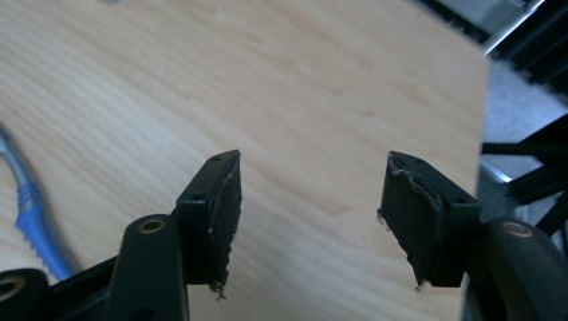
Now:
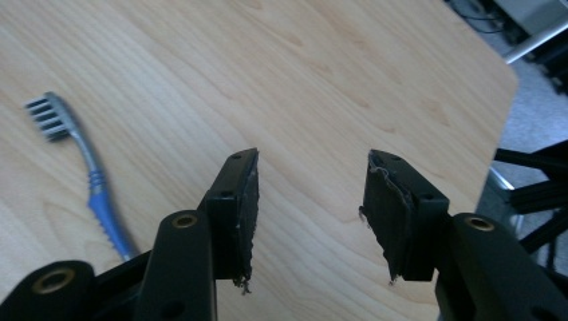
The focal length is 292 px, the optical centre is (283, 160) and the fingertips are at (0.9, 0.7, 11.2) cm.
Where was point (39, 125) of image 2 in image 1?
out of view
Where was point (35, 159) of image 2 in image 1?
out of view
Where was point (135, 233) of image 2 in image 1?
[80, 253]
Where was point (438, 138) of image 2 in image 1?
[421, 118]
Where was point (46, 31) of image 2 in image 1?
out of view
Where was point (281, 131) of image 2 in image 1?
[250, 125]
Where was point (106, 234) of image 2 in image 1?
[39, 257]
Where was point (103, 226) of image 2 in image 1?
[34, 248]
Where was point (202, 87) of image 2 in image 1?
[157, 89]
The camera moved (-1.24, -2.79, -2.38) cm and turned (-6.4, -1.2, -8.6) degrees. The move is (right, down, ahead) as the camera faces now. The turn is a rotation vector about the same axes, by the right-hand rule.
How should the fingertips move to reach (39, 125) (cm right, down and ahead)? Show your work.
Same point in image 1: out of view, so can't triangulate
Depth ≈ 16.0 cm
Right of the camera = (x - centre x) × depth / focal length = (39 - 283) × 16.0 / 292 = -13.4 cm
Down from the camera = (y - centre y) × depth / focal length = (125 - 160) × 16.0 / 292 = -1.9 cm
Offset = (right, down, depth) - fingertips = (-13.4, -1.9, 16.0) - (0.9, 0.7, 11.2) = (-14.3, -2.6, 4.8) cm
Between the fingers? no
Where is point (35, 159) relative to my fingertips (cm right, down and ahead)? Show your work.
Same point in image 1: out of view, so can't triangulate
Depth ≈ 16.1 cm
Right of the camera = (x - centre x) × depth / focal length = (35 - 283) × 16.1 / 292 = -13.7 cm
Down from the camera = (y - centre y) × depth / focal length = (159 - 160) × 16.1 / 292 = -0.1 cm
Offset = (right, down, depth) - fingertips = (-13.7, -0.1, 16.1) - (0.9, 0.7, 11.2) = (-14.6, -0.8, 4.9) cm
Between the fingers? no
